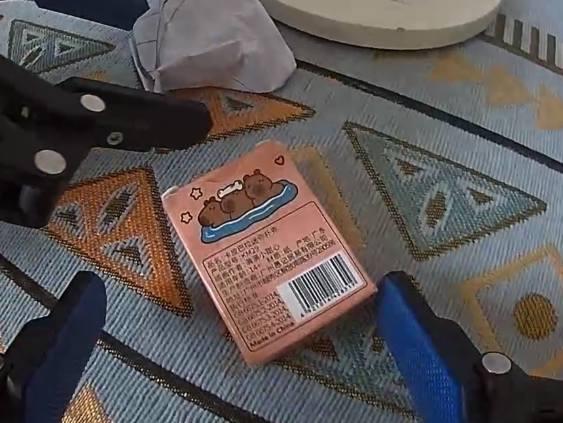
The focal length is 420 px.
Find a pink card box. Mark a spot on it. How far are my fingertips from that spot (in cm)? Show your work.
Where the fingertips would meet: pixel (239, 279), depth ≈ 12.9 cm
Pink card box: pixel (266, 249), depth ≈ 11.3 cm
Ahead = object depth - fingertip depth = 11.3 - 12.9 = -1.6 cm
Right of the fingertips ≈ 0.7 cm
Down from the fingertips ≈ -1.3 cm
Total distance = √(ahead² + right² + down²) = √((-1.6)² + 0.7² + (-1.3)²) = 2.2 cm
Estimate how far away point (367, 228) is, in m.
0.133
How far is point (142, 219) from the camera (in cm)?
14.4
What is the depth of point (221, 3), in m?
0.150
